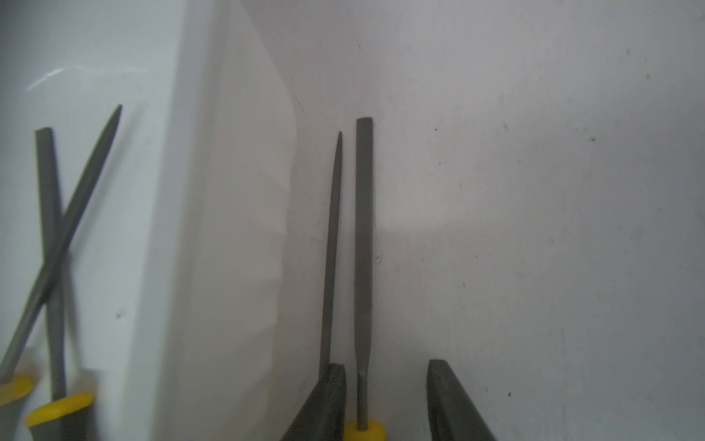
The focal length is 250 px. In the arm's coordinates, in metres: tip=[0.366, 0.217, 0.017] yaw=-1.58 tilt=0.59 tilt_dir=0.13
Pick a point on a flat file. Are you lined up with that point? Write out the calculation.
Flat file: pixel (364, 228)
Going straight down, the gripper lands at: (380, 365)
Gap right in the picture ≈ -0.006 m
Gap up in the picture ≈ 0.052 m
Picture right, in the arm's axes = (cos(yaw), sin(yaw)) = (cos(-1.58), sin(-1.58)) = (-0.009, -1.000)
Picture up, in the arm's axes = (-sin(yaw), cos(yaw)) = (1.000, -0.009)
Move = gap right * picture right + gap up * picture up = -0.006 * (-0.009, -1.000) + 0.052 * (1.000, -0.009) = (0.052, 0.006) m
Goal = tip + move = (0.366, 0.217) + (0.052, 0.006) = (0.418, 0.223) m
Length of the move = sqrt(0.052^2 + 0.006^2) = 0.052 m
Lined up (within 0.02 m)? 0.052 >= 0.02, so no
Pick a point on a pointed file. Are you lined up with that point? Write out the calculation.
Pointed file: pixel (331, 248)
Going straight down, the gripper lands at: (380, 365)
Gap right in the picture ≈ -0.021 m
Gap up in the picture ≈ 0.044 m
Picture right, in the arm's axes = (cos(yaw), sin(yaw)) = (cos(-1.58), sin(-1.58)) = (-0.009, -1.000)
Picture up, in the arm's axes = (-sin(yaw), cos(yaw)) = (1.000, -0.009)
Move = gap right * picture right + gap up * picture up = -0.021 * (-0.009, -1.000) + 0.044 * (1.000, -0.009) = (0.044, 0.021) m
Goal = tip + move = (0.366, 0.217) + (0.044, 0.021) = (0.410, 0.238) m
Length of the move = sqrt(0.044^2 + 0.021^2) = 0.049 m
Lined up (within 0.02 m)? 0.049 >= 0.02, so no
